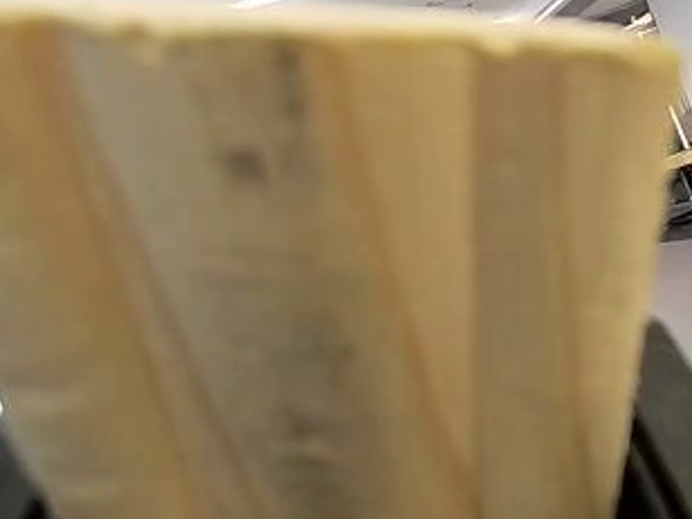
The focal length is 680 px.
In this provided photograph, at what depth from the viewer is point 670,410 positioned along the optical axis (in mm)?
64

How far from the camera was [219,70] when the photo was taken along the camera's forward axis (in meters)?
0.046

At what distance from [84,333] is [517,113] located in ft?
0.120

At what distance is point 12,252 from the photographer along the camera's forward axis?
5.1cm

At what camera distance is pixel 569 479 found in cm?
6.0

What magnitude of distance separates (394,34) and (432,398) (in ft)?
0.094

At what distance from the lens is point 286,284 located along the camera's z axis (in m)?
0.051

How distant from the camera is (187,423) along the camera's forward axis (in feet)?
0.184

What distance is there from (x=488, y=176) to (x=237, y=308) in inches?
0.84

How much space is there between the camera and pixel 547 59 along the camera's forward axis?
0.048 meters

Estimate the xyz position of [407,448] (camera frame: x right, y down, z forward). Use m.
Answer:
(0.005, 0.015, 0.056)

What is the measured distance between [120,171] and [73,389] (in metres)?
0.018

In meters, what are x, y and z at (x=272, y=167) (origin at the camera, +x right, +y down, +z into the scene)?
(-0.005, -0.006, 0.048)

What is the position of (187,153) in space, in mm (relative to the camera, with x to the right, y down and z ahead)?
(-11, -7, 48)

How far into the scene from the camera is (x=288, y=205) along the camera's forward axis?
4.9 cm

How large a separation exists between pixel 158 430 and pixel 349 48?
0.034m

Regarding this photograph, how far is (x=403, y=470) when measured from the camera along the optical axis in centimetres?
5.7
